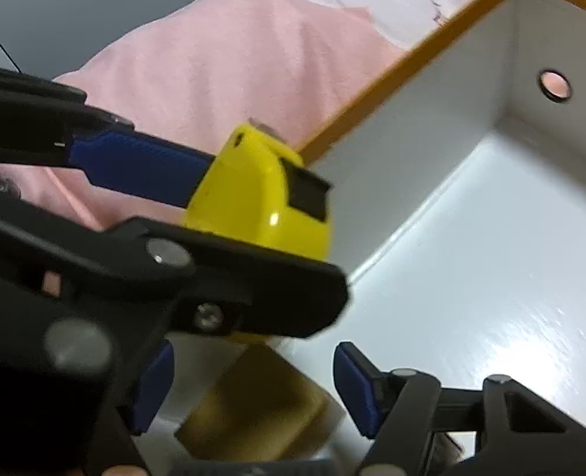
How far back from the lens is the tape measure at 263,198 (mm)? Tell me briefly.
Measured from the camera, the tape measure at 263,198 is 112 mm away.
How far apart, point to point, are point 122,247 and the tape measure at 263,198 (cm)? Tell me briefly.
Point 122,247 and the tape measure at 263,198 sit about 5.4 cm from each other.
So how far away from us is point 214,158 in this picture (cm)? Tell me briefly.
Point 214,158 appears at a camera distance of 14.5 cm.
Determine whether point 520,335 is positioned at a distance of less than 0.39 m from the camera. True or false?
true
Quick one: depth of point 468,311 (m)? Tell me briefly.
Along the camera's viewing axis, point 468,311 is 0.240 m out.
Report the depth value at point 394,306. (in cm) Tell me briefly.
From where the picture was taken, point 394,306 is about 25.5 cm away.
